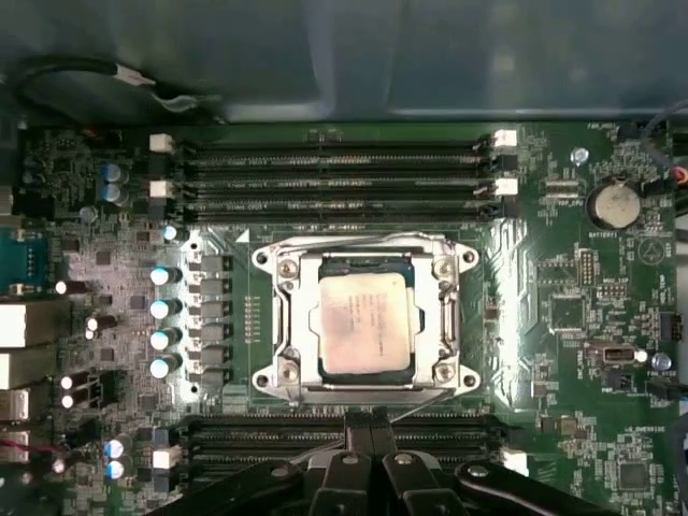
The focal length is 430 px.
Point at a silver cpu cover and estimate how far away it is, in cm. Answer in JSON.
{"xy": [357, 327], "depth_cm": 18.6}
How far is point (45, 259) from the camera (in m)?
0.196
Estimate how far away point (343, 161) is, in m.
0.195
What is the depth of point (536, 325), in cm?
19.4
